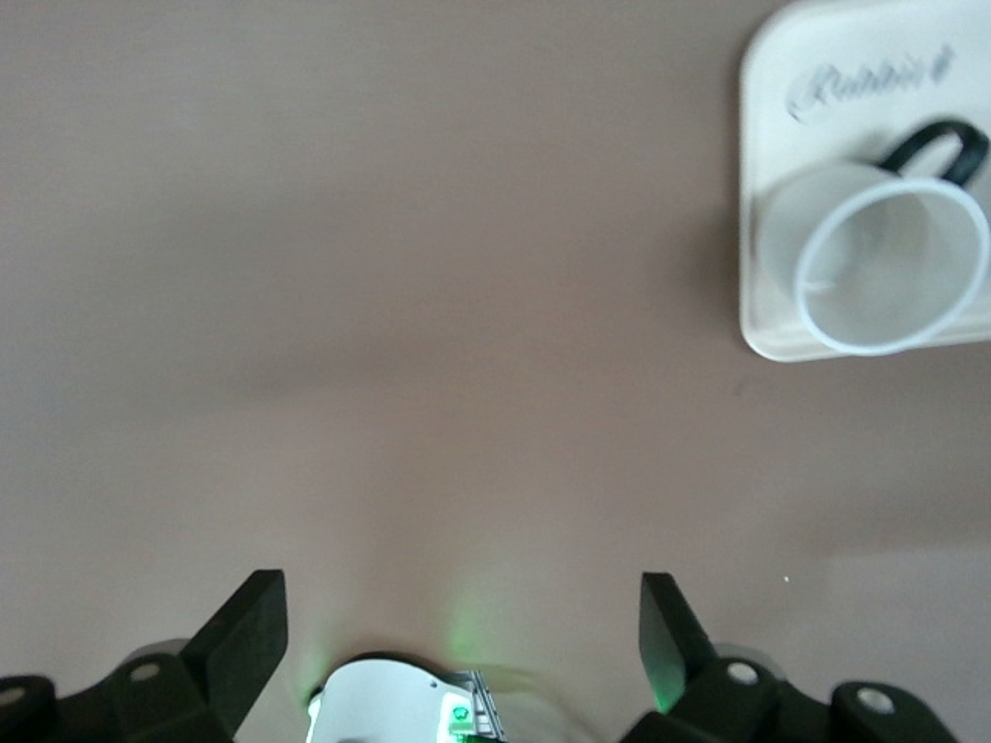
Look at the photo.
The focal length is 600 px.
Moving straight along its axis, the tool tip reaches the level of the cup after 0.234 metres.
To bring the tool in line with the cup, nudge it right.
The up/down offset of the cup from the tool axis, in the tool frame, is 0.124 metres up.
